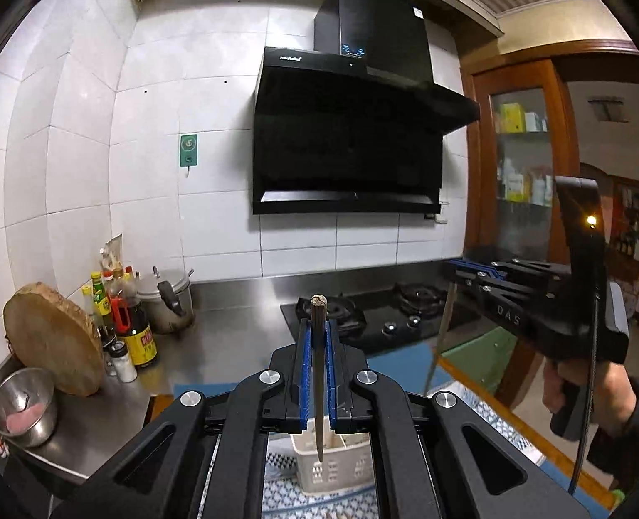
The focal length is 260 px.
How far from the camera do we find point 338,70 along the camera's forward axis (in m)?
0.614

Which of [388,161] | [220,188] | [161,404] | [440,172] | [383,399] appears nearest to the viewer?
[383,399]

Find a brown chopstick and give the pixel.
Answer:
[317,375]

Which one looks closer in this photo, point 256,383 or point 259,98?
point 256,383

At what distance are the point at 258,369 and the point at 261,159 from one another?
27.56 inches

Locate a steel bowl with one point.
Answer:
[24,404]

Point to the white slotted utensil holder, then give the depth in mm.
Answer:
(333, 467), 264 mm

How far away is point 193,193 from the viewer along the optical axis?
0.889m

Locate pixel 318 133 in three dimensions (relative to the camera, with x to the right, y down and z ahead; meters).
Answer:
(-0.005, -0.481, 0.898)

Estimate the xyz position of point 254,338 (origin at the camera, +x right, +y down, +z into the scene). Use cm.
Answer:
(-21.5, 26.0, 80.5)

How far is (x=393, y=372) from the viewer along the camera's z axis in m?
0.578

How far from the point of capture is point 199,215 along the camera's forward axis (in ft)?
3.009

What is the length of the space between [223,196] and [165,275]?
0.374 meters

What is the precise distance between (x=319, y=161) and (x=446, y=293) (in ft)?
2.527

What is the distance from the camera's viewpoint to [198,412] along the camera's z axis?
5.9 cm

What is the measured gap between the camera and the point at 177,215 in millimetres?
888

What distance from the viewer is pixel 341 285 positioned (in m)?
1.155

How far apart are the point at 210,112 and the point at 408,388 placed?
1.134 metres

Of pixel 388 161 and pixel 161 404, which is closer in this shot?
pixel 161 404

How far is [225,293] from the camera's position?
3.279ft
